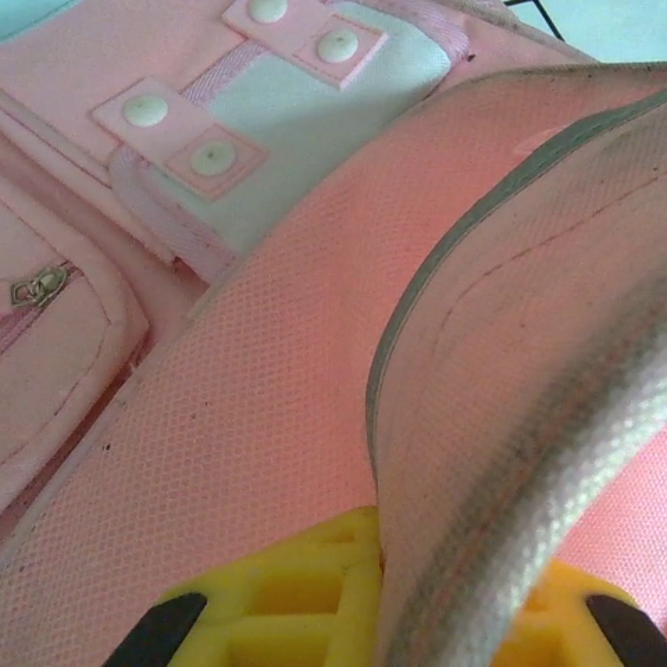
Which side of the image, right or left, is nearer to the bag at pixel column 566, row 334?
right
Suppose the bag at pixel column 566, row 334 gets nudged to the left in the picture; would it end up more centred?
yes
